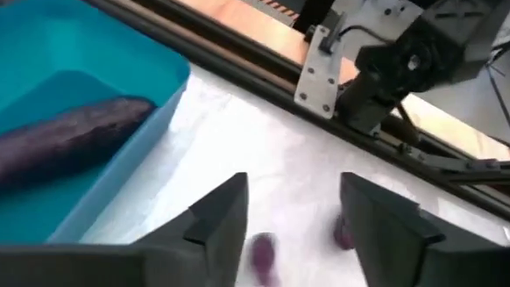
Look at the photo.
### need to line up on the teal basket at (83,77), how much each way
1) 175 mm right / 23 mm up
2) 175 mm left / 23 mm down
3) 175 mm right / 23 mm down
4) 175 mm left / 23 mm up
4)

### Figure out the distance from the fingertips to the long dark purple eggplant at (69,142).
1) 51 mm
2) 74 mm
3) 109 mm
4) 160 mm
4)

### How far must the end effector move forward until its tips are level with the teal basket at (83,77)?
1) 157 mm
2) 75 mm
1)

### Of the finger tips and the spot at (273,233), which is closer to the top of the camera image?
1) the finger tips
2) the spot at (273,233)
1)

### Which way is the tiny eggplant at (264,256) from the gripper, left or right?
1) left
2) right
1)

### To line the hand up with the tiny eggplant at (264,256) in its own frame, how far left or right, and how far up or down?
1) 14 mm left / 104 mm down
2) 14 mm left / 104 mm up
1)

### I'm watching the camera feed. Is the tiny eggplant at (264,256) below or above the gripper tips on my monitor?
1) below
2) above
1)

